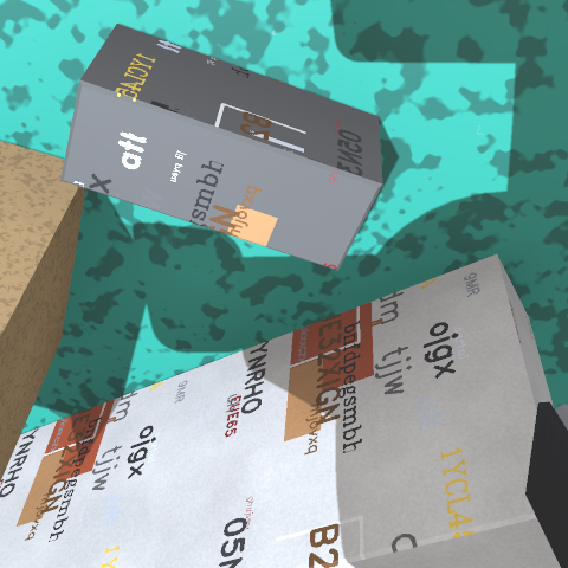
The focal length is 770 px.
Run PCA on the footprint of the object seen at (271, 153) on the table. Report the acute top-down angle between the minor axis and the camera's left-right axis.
75°
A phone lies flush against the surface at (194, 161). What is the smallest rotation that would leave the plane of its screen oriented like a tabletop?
0°
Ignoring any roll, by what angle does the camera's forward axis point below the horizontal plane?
51°
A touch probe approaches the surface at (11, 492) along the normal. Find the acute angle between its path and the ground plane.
0°
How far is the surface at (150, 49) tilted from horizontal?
90°
